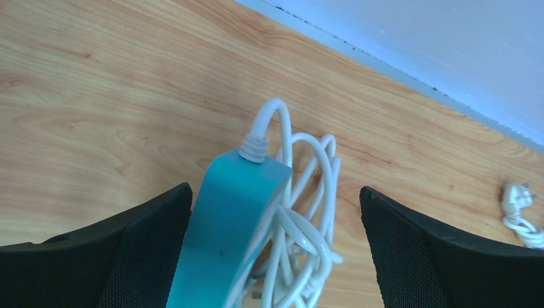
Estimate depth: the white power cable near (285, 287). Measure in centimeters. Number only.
19.6

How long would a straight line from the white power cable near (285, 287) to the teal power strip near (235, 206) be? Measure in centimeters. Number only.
10.8

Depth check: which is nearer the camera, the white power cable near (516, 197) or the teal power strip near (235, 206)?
teal power strip

